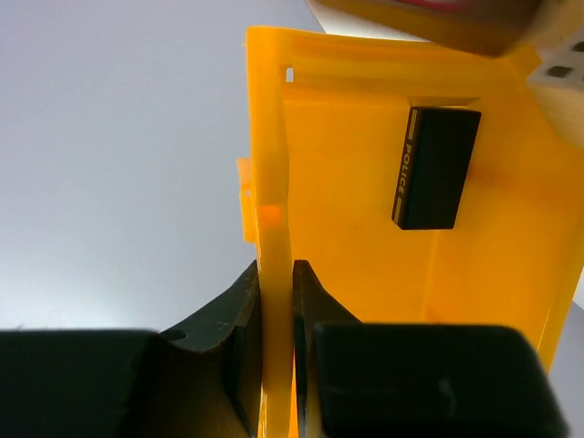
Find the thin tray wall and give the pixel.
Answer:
(271, 201)

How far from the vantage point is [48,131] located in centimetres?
41.5

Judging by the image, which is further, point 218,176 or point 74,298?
point 74,298

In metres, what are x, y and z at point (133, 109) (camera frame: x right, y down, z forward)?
(-0.207, -0.141, 0.444)

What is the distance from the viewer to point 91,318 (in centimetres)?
56.7

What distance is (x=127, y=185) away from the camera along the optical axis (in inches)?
19.42

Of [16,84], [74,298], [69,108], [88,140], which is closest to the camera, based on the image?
[16,84]

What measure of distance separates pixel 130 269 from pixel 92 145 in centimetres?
19.7

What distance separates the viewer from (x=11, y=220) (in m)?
0.456

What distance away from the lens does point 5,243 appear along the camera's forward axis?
0.468 m

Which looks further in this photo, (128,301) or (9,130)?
(128,301)

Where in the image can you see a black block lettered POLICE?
(436, 169)

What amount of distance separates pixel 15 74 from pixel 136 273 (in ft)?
0.982

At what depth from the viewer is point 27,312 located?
0.529 metres

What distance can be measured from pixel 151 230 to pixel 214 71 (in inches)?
9.57

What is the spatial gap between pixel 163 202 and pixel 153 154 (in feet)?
0.225

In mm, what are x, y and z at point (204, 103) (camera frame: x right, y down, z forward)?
(-124, -157, 472)

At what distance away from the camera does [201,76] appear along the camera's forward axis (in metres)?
0.452

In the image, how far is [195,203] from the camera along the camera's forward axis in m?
0.517
